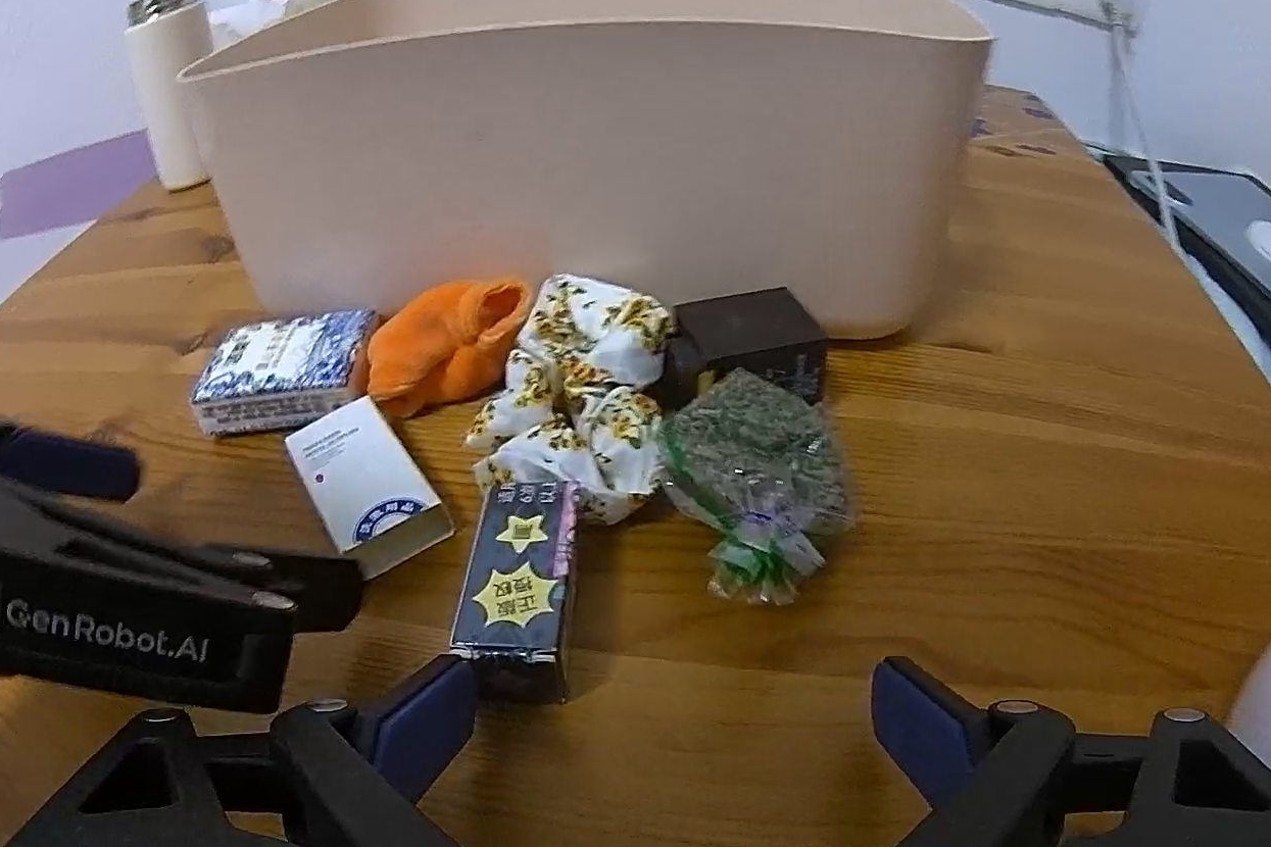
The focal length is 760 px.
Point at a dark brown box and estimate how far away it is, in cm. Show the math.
Position in the image: (748, 347)
Endpoints: (667, 350), (828, 344)
Size in pixels = √((828 - 667)² + (350 - 344)²) = 161 px
True size ≈ 4.9 cm
Distance = focal length · true size / size in pixels = 760 · 4.9 / 161 = 23.1 cm
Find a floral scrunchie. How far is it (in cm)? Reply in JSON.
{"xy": [577, 395], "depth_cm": 22.2}
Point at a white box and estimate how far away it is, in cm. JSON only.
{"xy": [369, 485], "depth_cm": 20.6}
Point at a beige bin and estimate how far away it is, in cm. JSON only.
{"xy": [588, 161], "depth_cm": 21.3}
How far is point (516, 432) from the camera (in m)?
0.215
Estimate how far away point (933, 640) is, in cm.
18.5
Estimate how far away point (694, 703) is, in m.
0.173
